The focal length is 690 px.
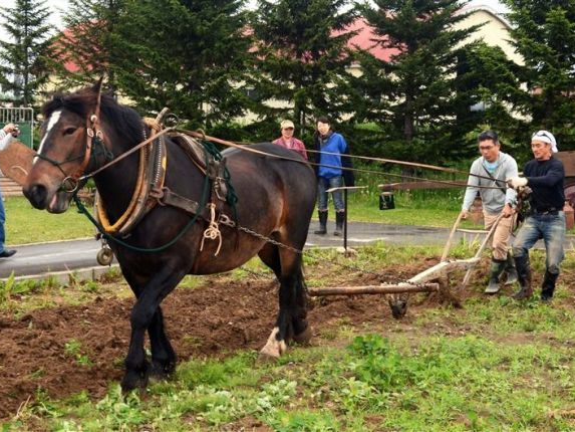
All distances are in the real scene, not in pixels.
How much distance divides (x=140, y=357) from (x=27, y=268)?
4.95m

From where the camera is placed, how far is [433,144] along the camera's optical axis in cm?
2042

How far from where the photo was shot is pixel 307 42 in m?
21.9

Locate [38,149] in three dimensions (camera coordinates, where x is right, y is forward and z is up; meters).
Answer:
(-1.56, 4.33, 0.42)

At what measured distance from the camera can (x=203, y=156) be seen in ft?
17.4

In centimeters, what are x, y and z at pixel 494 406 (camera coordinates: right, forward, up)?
(130, 439, -120)

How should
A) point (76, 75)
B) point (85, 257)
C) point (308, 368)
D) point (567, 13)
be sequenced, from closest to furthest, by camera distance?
1. point (308, 368)
2. point (85, 257)
3. point (567, 13)
4. point (76, 75)

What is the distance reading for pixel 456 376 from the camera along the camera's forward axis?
194 inches

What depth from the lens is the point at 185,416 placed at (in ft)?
14.0

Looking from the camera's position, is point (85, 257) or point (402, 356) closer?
point (402, 356)

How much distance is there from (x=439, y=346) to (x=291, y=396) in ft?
5.56

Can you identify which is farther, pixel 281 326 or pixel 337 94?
pixel 337 94

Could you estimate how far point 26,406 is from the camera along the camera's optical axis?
447 cm

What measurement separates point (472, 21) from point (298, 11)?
17.3 m

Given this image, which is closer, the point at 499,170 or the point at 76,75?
the point at 499,170

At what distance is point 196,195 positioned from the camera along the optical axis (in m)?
5.13

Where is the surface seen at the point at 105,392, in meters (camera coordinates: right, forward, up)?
(-1.27, 4.83, -1.23)

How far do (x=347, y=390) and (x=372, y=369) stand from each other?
0.39 metres

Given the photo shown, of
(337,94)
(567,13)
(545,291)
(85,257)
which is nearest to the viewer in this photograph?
(545,291)

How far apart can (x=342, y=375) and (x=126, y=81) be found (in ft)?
64.8

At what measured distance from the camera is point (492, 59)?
1880cm

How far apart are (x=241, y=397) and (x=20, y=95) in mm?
30261

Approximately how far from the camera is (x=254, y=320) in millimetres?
7059
